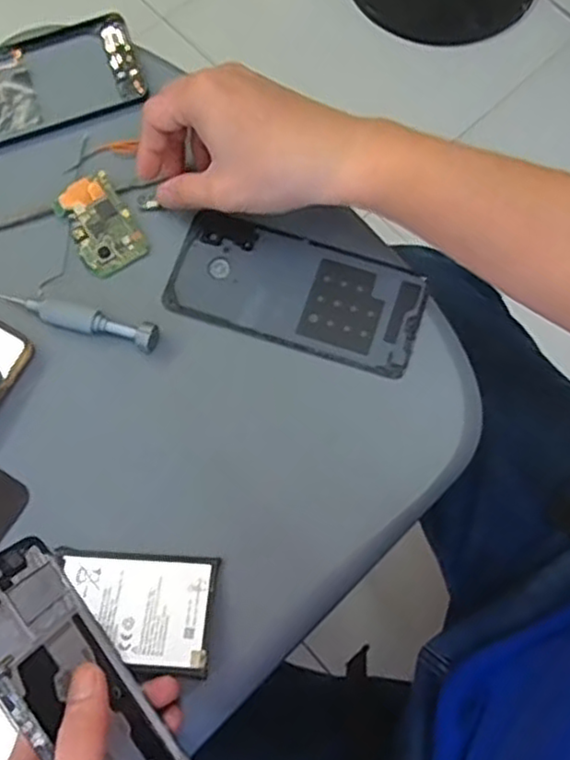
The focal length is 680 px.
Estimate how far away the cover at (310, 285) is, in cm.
44.0
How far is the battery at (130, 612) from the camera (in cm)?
38.1
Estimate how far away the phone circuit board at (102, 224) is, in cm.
45.4
